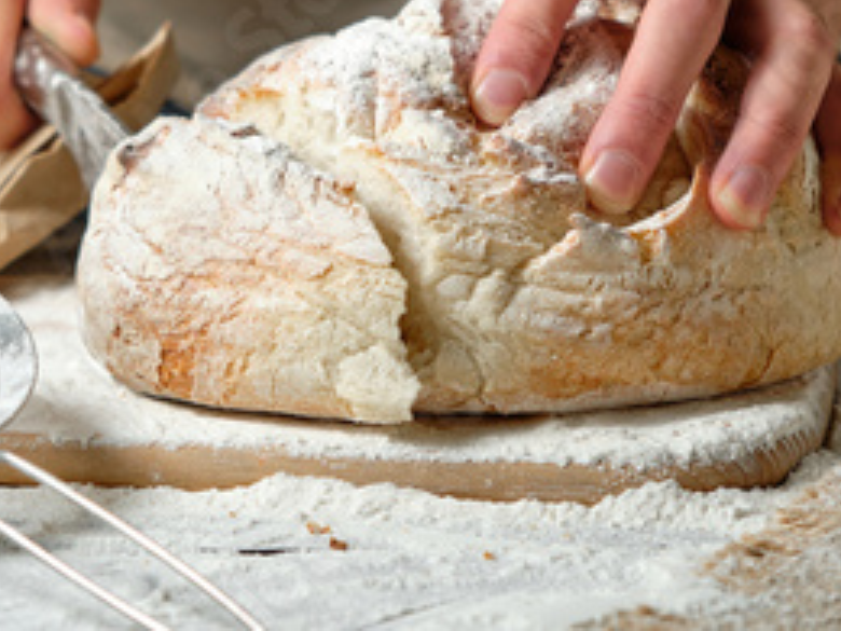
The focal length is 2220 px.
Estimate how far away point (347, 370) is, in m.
0.677
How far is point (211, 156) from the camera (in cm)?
70.4
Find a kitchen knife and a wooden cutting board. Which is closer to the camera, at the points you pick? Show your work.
Kitchen knife: pixel (66, 105), depth ≈ 82.9 cm
Wooden cutting board: pixel (402, 451), depth ≈ 68.2 cm
Comparison: 68.2 < 82.9
Answer: wooden cutting board
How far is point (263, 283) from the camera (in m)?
0.684
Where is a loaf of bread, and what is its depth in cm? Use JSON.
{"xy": [447, 244], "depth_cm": 68.2}
